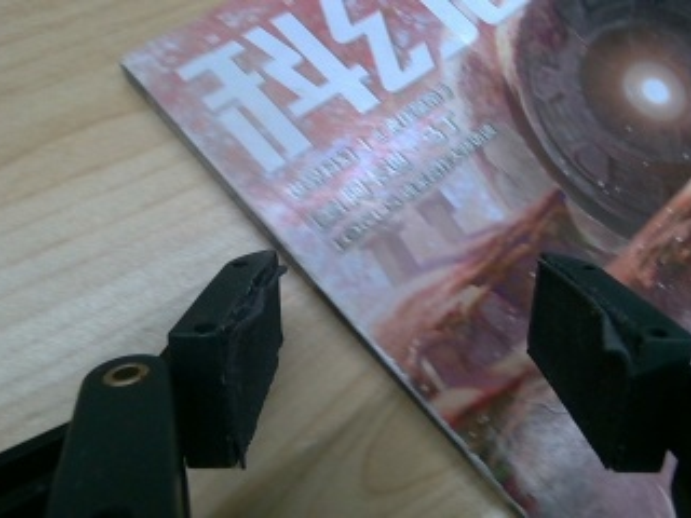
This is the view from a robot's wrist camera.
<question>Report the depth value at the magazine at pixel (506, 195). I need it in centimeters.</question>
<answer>12.3 centimeters</answer>
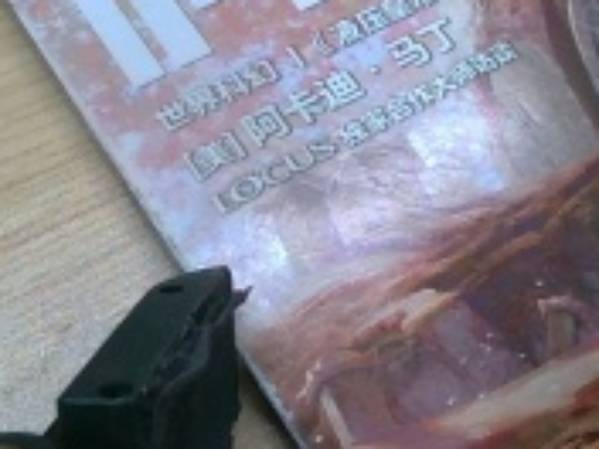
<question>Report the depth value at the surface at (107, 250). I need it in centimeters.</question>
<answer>11.8 centimeters</answer>
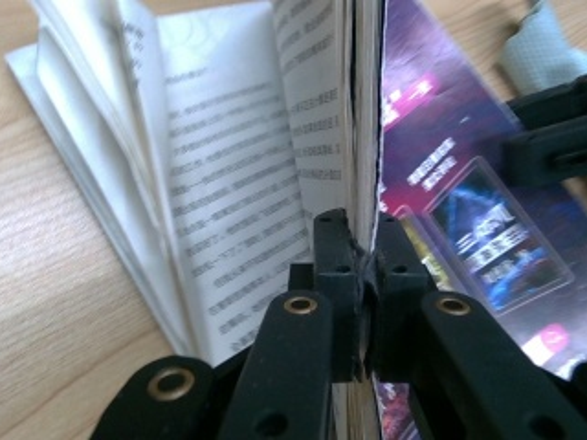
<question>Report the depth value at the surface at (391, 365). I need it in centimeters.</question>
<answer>8.1 centimeters</answer>
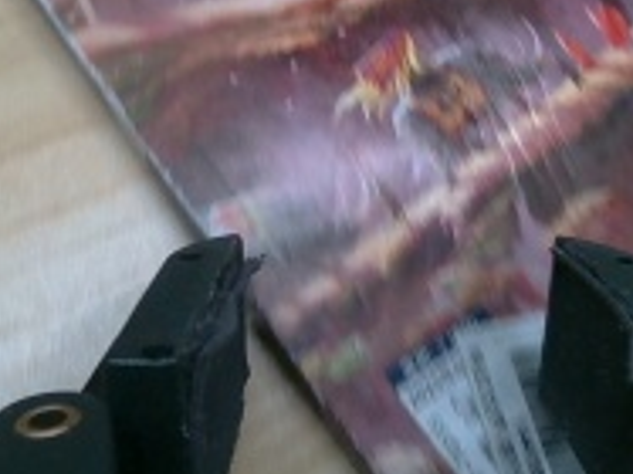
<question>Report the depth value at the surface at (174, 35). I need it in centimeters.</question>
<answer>13.3 centimeters</answer>
